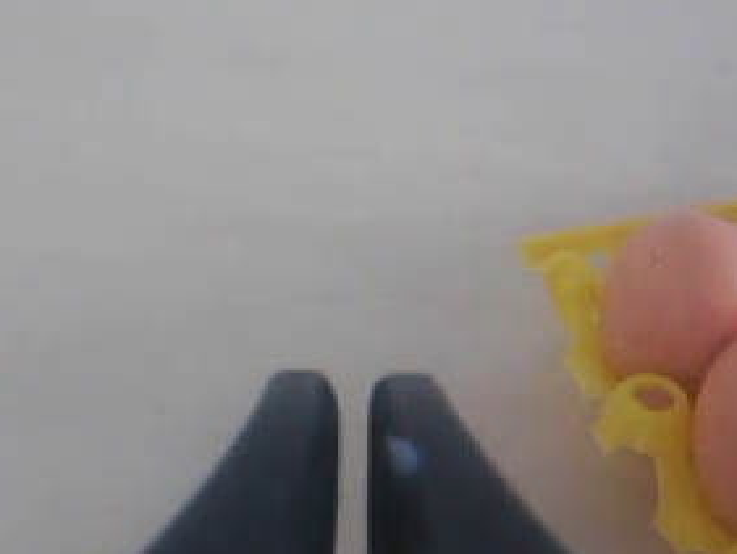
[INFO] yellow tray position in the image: [651, 424]
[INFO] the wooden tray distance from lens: Wooden tray not found
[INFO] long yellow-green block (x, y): Not in the image
